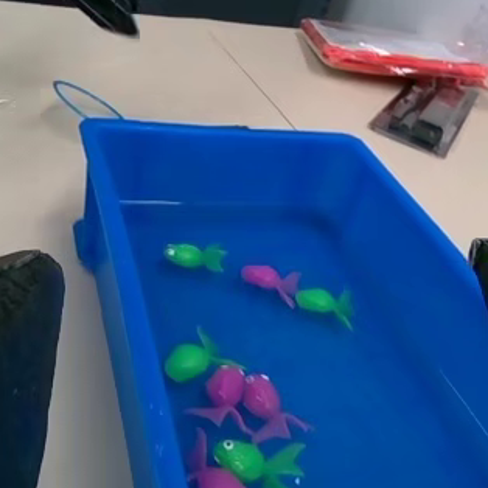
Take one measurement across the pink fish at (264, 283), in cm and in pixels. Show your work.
Real size ~ 3.3 cm
Endpoints: (242, 278), (295, 290)
Apparent size = sqrt((295 - 242)**2 + (290 - 278)**2) = 54 px
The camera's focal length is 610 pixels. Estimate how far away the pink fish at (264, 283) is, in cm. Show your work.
Depth = focal length * real size / apparent size = 610 * 3.3 / 54 = 37.3 cm
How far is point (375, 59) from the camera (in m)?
0.716
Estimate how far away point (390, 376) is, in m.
0.332
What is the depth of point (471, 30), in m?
0.853
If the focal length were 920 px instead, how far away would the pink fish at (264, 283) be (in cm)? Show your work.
Depth = focal length * real size / apparent size = 920 * 3.3 / 54 = 56.2 cm
